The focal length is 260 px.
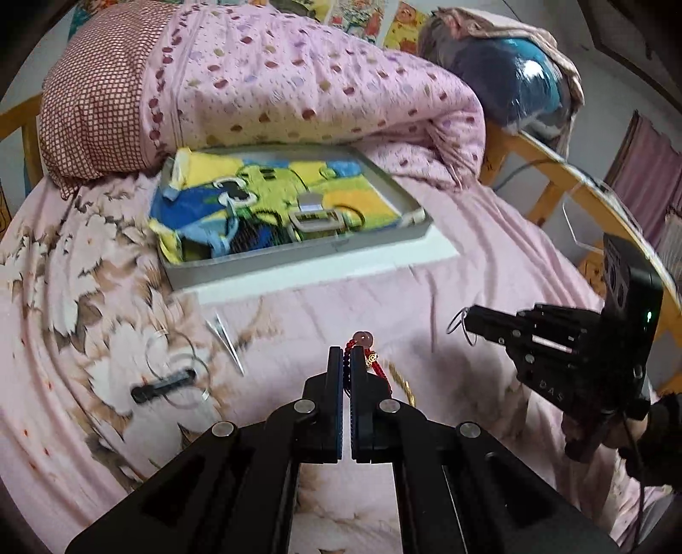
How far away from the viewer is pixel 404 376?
0.22m

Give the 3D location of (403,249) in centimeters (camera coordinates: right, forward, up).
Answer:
(8.3, 34.6, 5.1)

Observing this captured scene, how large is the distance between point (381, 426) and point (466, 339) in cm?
23.1

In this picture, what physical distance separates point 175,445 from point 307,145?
0.47 meters

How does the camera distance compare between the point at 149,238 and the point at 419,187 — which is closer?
the point at 149,238

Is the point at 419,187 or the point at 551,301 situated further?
the point at 419,187

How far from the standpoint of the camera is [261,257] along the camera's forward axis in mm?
238

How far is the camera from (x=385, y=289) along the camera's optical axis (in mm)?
286

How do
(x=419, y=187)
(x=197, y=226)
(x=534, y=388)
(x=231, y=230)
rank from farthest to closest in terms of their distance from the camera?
1. (x=419, y=187)
2. (x=231, y=230)
3. (x=197, y=226)
4. (x=534, y=388)

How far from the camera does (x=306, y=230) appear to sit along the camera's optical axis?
269 mm

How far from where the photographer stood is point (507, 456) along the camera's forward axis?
5.0 centimetres

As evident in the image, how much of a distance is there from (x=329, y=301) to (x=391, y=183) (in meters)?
0.27

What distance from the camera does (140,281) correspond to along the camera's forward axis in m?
0.19

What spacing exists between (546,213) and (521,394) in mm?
518

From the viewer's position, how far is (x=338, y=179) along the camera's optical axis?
42.5cm

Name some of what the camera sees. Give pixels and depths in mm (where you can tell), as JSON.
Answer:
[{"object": "silver hair clip", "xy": [226, 341], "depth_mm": 197}, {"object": "gold chain", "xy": [403, 384]}, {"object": "grey tray", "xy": [299, 252], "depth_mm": 261}]

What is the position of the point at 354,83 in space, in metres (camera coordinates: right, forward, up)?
(0.020, 0.317, 0.317)

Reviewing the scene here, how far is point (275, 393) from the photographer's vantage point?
0.18m
